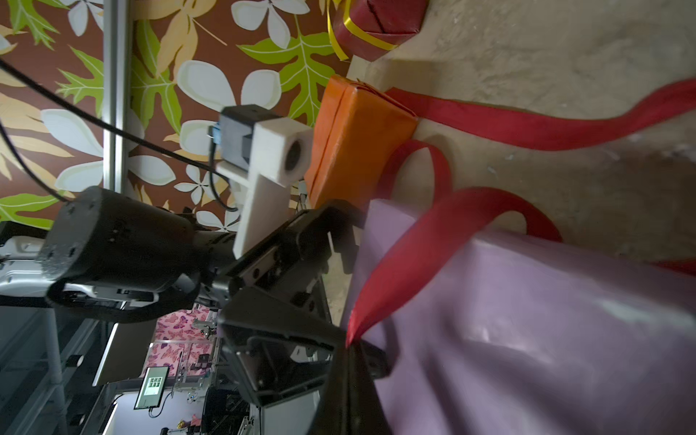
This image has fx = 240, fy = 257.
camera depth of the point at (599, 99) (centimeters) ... 13
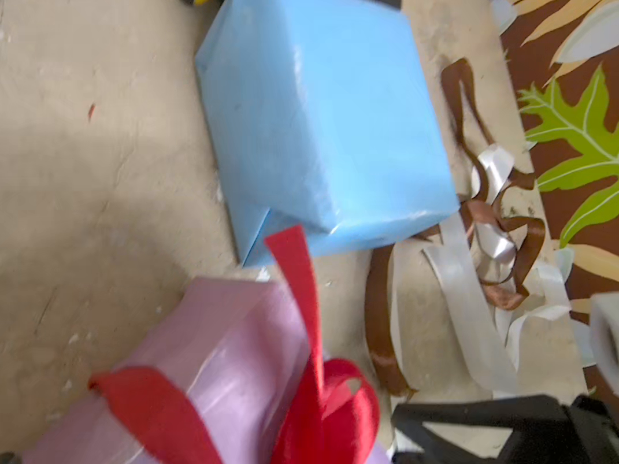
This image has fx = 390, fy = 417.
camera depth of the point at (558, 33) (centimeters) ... 71
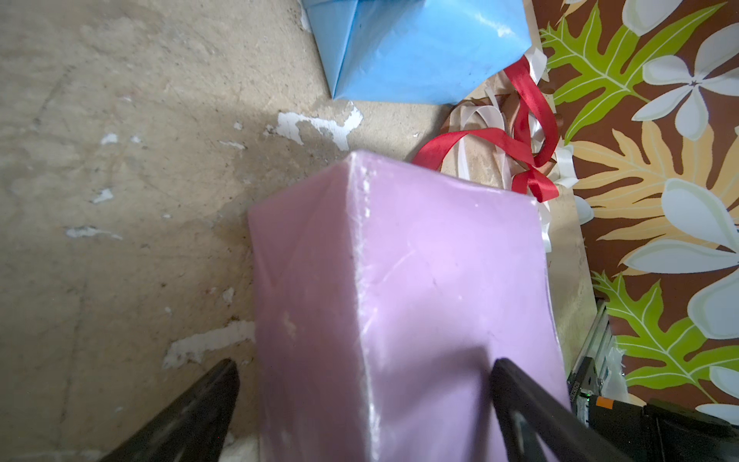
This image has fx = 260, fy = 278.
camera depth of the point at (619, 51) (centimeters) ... 48
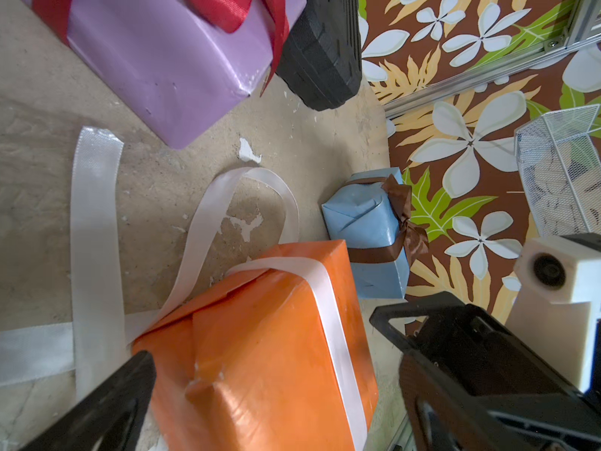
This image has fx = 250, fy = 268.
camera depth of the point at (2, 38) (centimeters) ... 10
